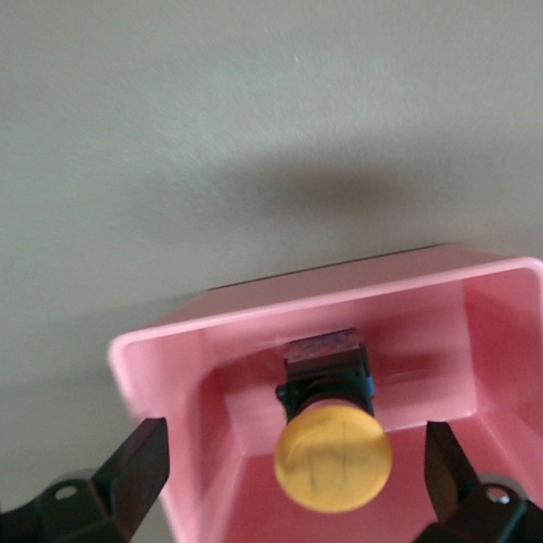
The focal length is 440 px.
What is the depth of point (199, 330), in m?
0.208
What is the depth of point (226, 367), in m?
0.221
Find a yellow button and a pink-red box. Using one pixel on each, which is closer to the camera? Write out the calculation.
Yellow button: at (333, 455), depth ≈ 14.2 cm
Pink-red box: at (454, 321), depth ≈ 22.0 cm
Comparison: 14.2 < 22.0
Closer to the camera: yellow button
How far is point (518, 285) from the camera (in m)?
0.164
